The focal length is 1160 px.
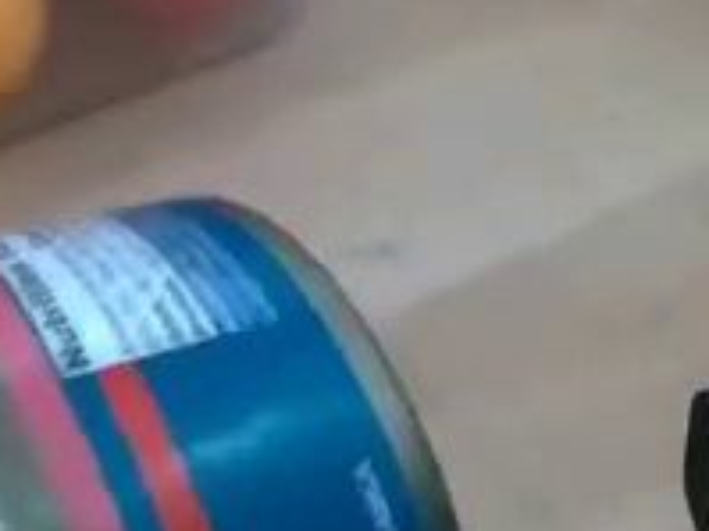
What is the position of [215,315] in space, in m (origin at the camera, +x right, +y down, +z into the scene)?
(-0.013, 0.005, 0.106)

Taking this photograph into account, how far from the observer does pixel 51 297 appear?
0.338 ft

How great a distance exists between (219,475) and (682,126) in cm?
17.8

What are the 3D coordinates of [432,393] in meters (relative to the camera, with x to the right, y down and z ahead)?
(0.013, 0.022, 0.201)

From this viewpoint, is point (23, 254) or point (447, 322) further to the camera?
point (447, 322)

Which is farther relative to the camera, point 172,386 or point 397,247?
point 397,247

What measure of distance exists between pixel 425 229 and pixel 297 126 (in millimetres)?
32

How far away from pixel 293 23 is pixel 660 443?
0.352 feet

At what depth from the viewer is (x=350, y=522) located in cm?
10.0

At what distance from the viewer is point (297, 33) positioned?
0.236m

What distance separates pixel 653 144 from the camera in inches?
9.61

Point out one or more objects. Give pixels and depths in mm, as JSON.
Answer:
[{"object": "blue-and-red can", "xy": [158, 514], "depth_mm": 93}]

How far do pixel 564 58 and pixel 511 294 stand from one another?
2.44 inches

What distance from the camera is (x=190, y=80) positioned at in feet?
0.731

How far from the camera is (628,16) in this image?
0.262 m

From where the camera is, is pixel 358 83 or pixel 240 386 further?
pixel 358 83

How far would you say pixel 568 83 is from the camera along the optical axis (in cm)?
24.7

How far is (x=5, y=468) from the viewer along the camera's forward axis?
0.091 metres
